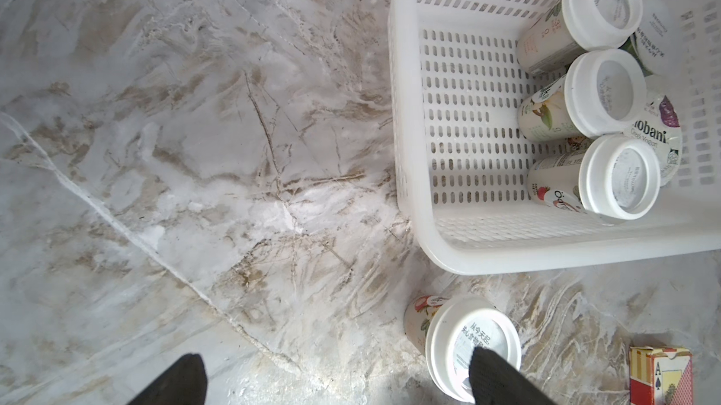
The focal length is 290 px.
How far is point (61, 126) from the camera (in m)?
0.22
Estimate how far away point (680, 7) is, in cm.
28.5
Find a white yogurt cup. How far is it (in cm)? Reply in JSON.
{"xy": [592, 20], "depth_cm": 23.8}
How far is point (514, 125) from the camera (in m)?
0.31
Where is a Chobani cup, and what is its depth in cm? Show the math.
Pixel: (448, 325)
Endpoints: (427, 364), (498, 310)
Size in the image = sqrt((498 - 427)^2 + (364 - 310)^2) = 89 px
Physical size ≈ 6.2 cm
Distance from the camera = focal length * physical size / size in the image = 290 * 6.2 / 89 = 20.2 cm
